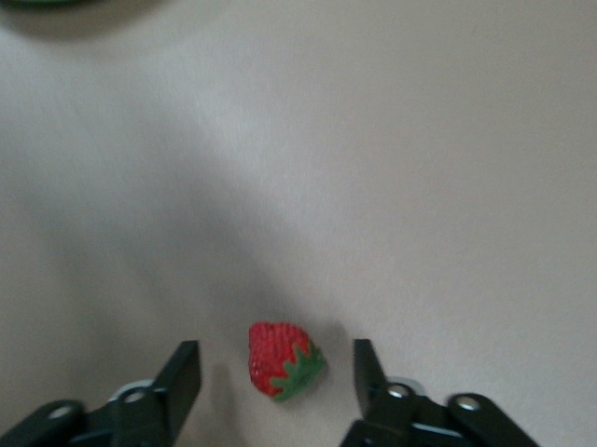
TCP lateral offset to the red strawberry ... 0.004 metres to the right.
